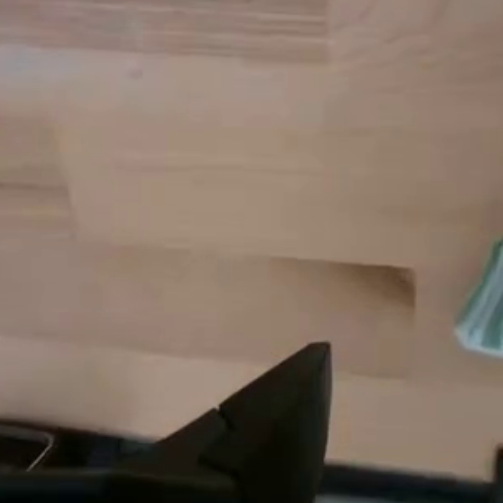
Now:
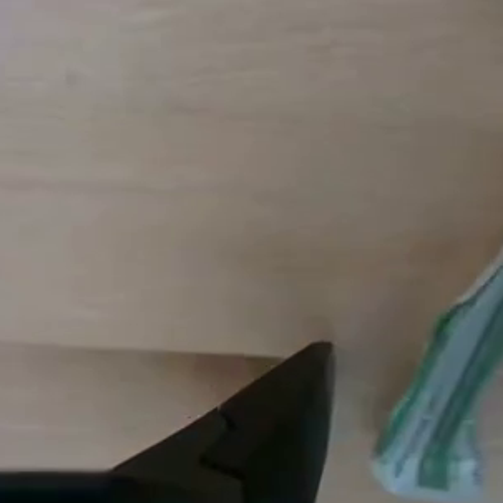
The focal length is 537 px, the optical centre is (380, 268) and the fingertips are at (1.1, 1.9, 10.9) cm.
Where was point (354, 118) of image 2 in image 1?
[447, 133]
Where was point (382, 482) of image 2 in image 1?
[460, 340]
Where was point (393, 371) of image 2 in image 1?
[467, 274]
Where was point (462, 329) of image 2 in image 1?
out of view
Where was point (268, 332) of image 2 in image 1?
[398, 252]
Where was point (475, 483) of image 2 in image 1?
out of view
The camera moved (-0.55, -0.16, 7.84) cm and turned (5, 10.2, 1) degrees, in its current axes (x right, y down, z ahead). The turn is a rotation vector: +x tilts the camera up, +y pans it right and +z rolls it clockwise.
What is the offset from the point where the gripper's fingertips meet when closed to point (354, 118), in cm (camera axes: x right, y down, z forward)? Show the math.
In image 1: (447, 133)
Lens distortion: small
With the camera's turn undone = (447, 133) rotated by (-5, -10.2, -1) degrees = (349, 182)
Parallax in y = 182 - 118 = 64 px
Pixels from centre = 182 - 268 = -86 px
Depth = (focal length * move down - pixels from centre * move ahead) / parallax = (537 * (-0.16) - (-86) * 7.84) / 64 = (-85.92 - (-674.24)) / 64 = 588.32 / 64 = 9.2 cm
Right of the camera = (x - centre x) * depth / focal length = (354 - 380) * 9.2 / 537 = -0.4 cm
Down from the camera = (y - centre y) * depth / focal length = (118 - 268) * 9.2 / 537 = -2.6 cm
Offset = (right, down, depth) - fingertips = (-0.4, -2.6, 9.2) - (1.1, 1.9, 10.9) = (-1.5, -4.5, -1.7) cm
Between the fingers? no
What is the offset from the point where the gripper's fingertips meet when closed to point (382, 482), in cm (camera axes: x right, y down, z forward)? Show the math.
In image 1: (460, 340)
Lens distortion: small
With the camera's turn undone = (460, 340) rotated by (-5, -10.2, -1) degrees = (366, 387)
Parallax in y = 387 - 482 = -95 px
Pixels from centre = 387 - 268 = 119 px
Depth = (focal length * move down - pixels from centre * move ahead) / parallax = (537 * (-0.16) - 119 * 7.84) / (-95) = (-85.92 - 932.96) / (-95) = -1018.88 / (-95) = 10.7 cm
Right of the camera = (x - centre x) * depth / focal length = (382 - 380) * 10.7 / 537 = 0.0 cm
Down from the camera = (y - centre y) * depth / focal length = (482 - 268) * 10.7 / 537 = 4.3 cm
Offset = (right, down, depth) - fingertips = (0.0, 4.3, 10.7) - (1.1, 1.9, 10.9) = (-1.1, 2.4, -0.2) cm
Between the fingers? no
